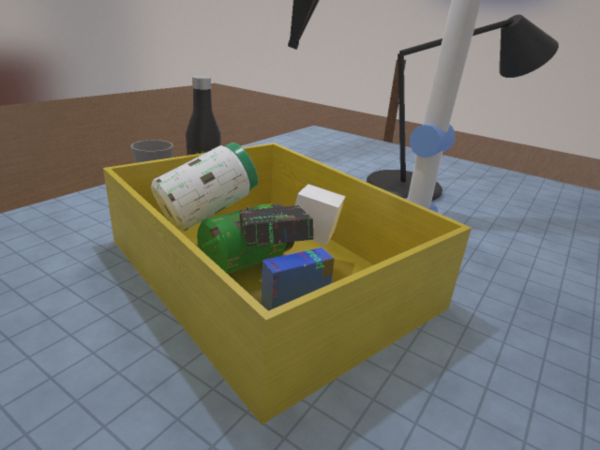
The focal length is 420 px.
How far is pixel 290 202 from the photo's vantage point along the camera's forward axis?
76.3 cm

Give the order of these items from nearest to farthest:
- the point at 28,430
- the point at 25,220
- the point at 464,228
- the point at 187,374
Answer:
the point at 28,430 → the point at 187,374 → the point at 464,228 → the point at 25,220

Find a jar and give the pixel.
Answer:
(204, 186)

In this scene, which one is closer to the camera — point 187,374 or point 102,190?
point 187,374

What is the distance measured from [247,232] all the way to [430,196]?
0.405 metres

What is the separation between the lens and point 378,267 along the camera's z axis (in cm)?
40.5

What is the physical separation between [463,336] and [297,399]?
229mm

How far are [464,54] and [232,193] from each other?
413mm

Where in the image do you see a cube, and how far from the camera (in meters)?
[321,210], 0.560 meters

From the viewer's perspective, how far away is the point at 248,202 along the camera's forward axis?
2.549 ft

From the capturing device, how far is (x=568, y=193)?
99.3 centimetres

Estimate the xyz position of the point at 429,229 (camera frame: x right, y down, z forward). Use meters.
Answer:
(0.167, 0.005, 0.540)

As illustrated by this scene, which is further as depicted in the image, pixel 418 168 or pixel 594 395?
pixel 418 168

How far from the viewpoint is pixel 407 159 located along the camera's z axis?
3.764 ft

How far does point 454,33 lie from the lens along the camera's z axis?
629mm

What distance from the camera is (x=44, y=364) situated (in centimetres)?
42.4

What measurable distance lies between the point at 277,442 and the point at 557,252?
599mm

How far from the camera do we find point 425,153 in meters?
0.706

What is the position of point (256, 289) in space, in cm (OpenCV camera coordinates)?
(-5.8, 8.5, 55.8)

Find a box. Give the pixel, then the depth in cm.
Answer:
(294,276), 47.0 cm
